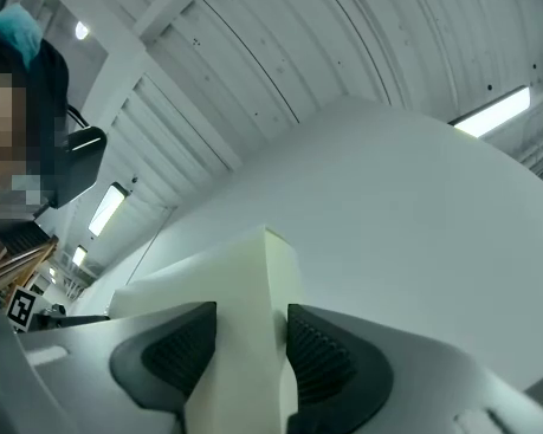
From the viewpoint of this shot, is the spot at pixel 323,168 under 100 cm away? Answer: Yes.
From the viewpoint of this shot, is the spot at pixel 321,72 under 200 cm away? Answer: Yes.
From the viewpoint of this shot, is the spot at pixel 341,190 under 20 cm away? Answer: No.
From the viewpoint of this shot, is the spot at pixel 331,174 under 80 cm away? Answer: Yes.
